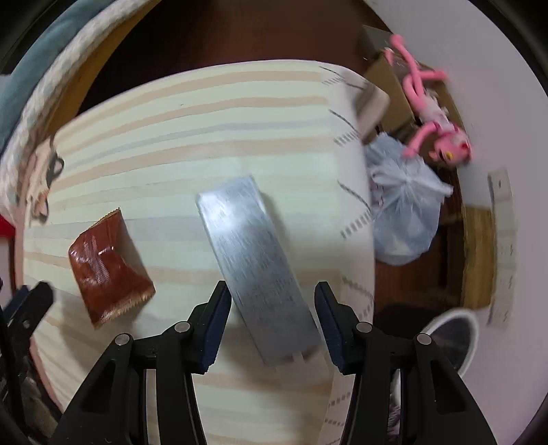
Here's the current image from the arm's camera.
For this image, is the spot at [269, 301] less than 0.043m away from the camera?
no

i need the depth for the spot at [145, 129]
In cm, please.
15.0

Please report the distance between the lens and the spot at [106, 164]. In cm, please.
14.9

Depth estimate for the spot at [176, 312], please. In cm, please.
13.3

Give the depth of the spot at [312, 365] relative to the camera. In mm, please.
124

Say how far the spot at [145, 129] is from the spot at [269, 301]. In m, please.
0.177

